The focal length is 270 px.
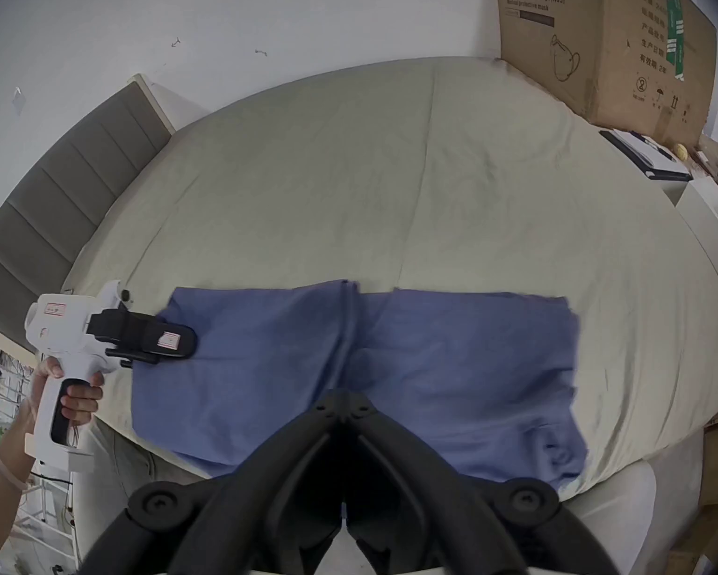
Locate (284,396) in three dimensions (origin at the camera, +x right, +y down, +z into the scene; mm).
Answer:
(-61, 90, 203)

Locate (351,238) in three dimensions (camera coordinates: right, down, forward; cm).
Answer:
(-0.8, -5.6, 29.9)

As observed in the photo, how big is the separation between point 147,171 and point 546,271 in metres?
1.153

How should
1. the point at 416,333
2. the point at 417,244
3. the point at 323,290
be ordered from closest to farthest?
1. the point at 416,333
2. the point at 323,290
3. the point at 417,244

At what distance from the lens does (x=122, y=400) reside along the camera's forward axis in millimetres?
239

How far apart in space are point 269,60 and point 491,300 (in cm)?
113.7

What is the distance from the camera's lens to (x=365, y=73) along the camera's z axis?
0.679 metres

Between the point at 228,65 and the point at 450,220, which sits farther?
the point at 228,65

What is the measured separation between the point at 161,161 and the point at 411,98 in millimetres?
848

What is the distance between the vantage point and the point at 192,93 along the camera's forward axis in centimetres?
81.5

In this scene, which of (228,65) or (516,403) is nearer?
(516,403)

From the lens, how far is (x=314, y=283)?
276mm

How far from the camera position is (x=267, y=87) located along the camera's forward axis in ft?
2.784

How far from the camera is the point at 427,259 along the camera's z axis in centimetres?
26.6

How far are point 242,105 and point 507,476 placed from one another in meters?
1.186

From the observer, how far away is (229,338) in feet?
0.793

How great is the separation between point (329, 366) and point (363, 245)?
13.9 centimetres

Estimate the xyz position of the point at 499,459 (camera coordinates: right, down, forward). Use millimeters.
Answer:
(99, 119, 145)

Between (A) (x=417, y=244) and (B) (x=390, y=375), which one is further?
(A) (x=417, y=244)

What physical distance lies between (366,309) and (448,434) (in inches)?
5.06

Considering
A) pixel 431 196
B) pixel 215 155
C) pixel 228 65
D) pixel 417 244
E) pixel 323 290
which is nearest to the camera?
pixel 323 290

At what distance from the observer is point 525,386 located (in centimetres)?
17.5

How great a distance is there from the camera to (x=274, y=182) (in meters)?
0.400
